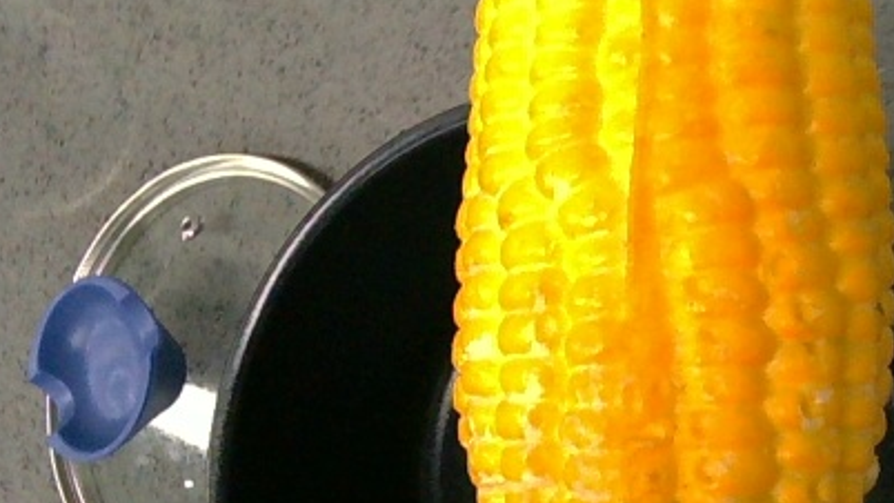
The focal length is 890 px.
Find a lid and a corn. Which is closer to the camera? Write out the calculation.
Lid: pixel (134, 346), depth: about 27.1 cm
Corn: pixel (674, 312), depth: about 7.6 cm
Depths: 7.6 < 27.1
Answer: corn
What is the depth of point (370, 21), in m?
0.315
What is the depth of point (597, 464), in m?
0.076
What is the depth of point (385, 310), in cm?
23.6
